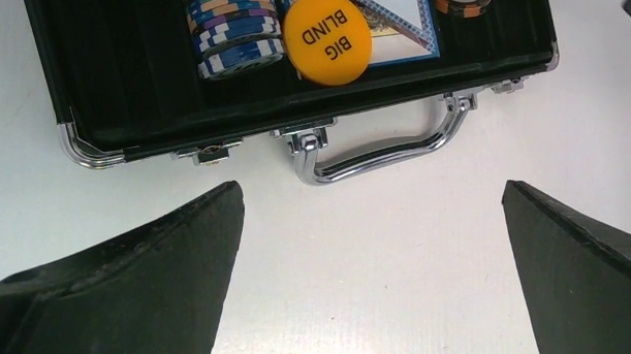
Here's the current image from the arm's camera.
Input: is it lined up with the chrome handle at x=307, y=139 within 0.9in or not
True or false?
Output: false
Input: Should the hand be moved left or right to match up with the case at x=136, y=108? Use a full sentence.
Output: In this image, the case at x=136, y=108 sits on the gripper's left.
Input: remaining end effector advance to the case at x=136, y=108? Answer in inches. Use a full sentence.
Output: The forward offset of the case at x=136, y=108 from the gripper's fingertips along the gripper's axis is 2in.
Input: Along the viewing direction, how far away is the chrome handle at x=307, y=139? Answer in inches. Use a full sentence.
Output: From the viewpoint of this photo, the chrome handle at x=307, y=139 is 9in away.
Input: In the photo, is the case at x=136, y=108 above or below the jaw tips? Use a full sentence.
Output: In the photo, the case at x=136, y=108 is above the jaw tips.
